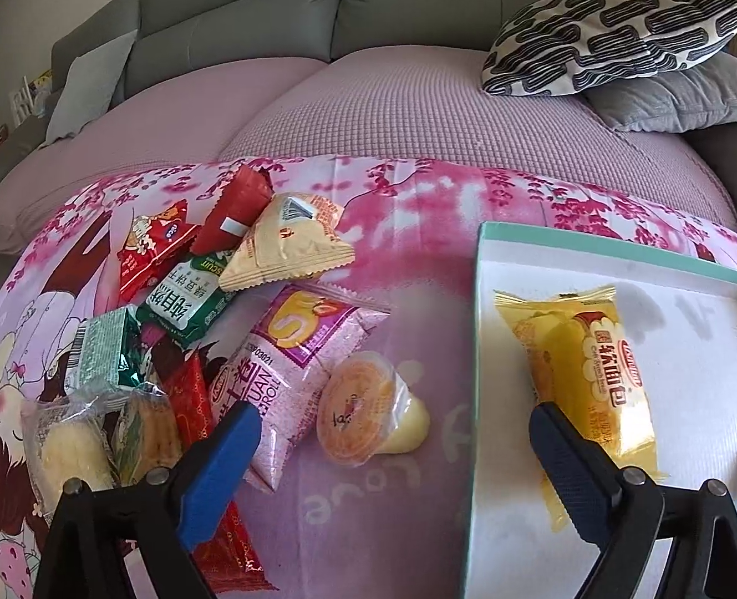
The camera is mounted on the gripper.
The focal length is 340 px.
- At what distance from the camera does the jelly cup appear? It may not be in the frame, in which case answer None.
- 4.9 inches
- Can you tell me which is farther away, the sofa at (395, 95) or the spot at (225, 565)? It may not be in the frame, in which case answer None.
- The sofa at (395, 95)
- is there a yellow bread packet here
- Yes
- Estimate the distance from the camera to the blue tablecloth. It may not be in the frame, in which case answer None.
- None
- In three-dimensional space, how far apart are the spot at (139, 395) and the spot at (331, 88)?
- 18.1 inches
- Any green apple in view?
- No
- Is distance camera to the pink snack packet smaller than 10 inches? It may not be in the frame, in which case answer None.
- Yes
